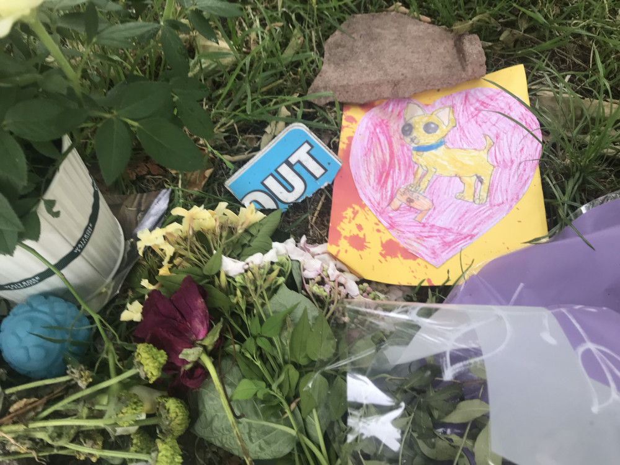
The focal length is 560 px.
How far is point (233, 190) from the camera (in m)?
0.464
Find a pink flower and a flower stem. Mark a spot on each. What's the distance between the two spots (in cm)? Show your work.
Pink flower: pixel (177, 330), depth ≈ 32.8 cm
Flower stem: pixel (83, 304), depth ≈ 32.7 cm
Difference in the image plane ≈ 5.7 cm
Depth difference = 32.8 - 32.7 = 0.1 cm
Straight-line distance = √(difference in the image plane² + depth difference²) = √(5.7² + 0.1²) = 5.7 cm
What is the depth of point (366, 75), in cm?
48.1
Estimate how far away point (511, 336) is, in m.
0.310
